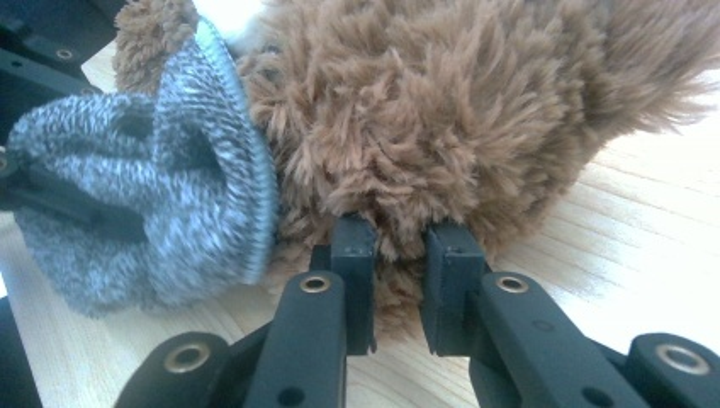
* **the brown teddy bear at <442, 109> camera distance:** 3.2 in
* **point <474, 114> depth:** 3.2 in
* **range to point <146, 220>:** 4.5 in
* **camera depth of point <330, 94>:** 3.3 in
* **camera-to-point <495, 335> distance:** 2.5 in
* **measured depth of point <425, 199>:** 3.3 in
